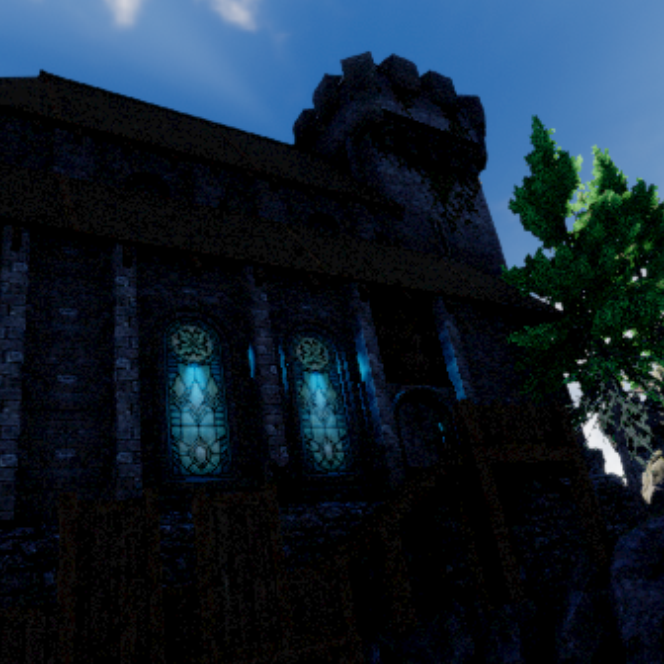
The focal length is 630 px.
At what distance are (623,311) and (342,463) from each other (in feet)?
27.6

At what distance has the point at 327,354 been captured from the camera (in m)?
16.4

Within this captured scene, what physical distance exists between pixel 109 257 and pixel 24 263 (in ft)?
6.04

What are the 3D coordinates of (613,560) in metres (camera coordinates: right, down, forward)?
(5.98, 4.82, 12.67)

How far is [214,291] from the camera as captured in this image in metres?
15.6

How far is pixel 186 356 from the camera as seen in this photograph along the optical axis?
572 inches

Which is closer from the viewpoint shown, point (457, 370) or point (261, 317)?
point (261, 317)

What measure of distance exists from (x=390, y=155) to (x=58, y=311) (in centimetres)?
1708

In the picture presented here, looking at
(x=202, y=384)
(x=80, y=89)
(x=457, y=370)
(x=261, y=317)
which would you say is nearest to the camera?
(x=202, y=384)

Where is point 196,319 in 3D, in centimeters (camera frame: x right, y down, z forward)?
(-300, -30, 1510)

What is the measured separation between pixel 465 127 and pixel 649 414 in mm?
27157

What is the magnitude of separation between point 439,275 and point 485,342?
2744 mm

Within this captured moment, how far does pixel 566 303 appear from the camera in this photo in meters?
17.4

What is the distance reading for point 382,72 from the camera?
28.5m

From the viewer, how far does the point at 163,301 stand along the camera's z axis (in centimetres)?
1485

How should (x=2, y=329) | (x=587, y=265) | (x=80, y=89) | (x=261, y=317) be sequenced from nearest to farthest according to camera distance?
1. (x=2, y=329)
2. (x=261, y=317)
3. (x=587, y=265)
4. (x=80, y=89)

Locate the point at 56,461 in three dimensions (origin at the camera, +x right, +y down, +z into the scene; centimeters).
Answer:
(-489, 234, 1223)

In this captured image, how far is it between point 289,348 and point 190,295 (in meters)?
2.63

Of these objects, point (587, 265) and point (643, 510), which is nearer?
point (643, 510)

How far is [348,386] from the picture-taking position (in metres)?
16.1

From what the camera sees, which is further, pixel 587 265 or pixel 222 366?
pixel 587 265

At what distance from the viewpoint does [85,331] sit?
1370 centimetres

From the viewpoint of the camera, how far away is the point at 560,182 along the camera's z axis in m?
19.0
